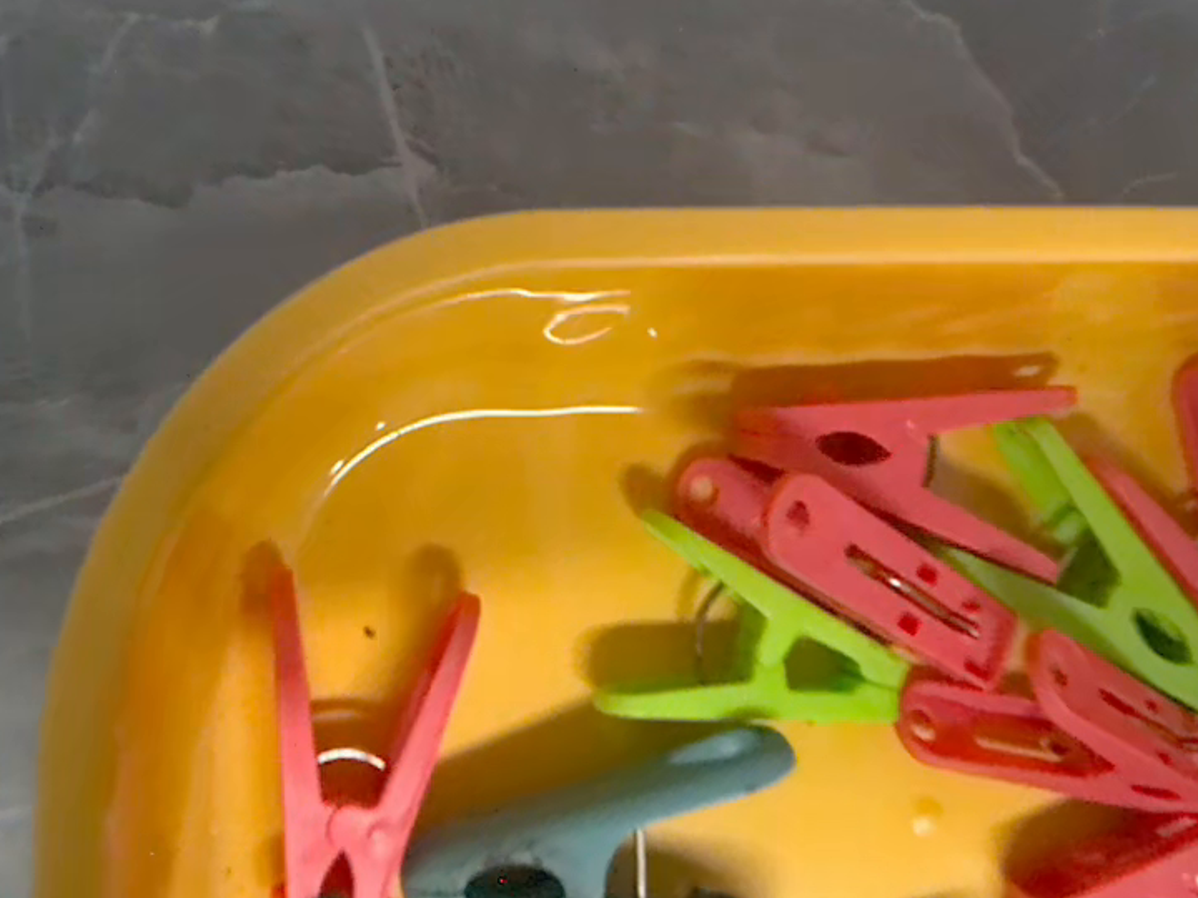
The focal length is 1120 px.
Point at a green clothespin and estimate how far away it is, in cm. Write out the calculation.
Location: (1117, 601)
Edges: (1034, 624), (1140, 541)
Size in pixels = sqrt((1140 - 1034)^2 + (624 - 541)^2) = 135 px
Real size: about 2.2 cm
Depth = focal length * real size / size in pixels = 1120 * 2.2 / 135 = 18.3 cm
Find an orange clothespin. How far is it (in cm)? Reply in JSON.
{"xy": [341, 837], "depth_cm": 15.5}
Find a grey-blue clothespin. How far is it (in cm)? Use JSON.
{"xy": [508, 878], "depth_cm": 16.2}
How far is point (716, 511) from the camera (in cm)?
17.4
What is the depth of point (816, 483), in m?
0.168
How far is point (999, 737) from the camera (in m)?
0.178
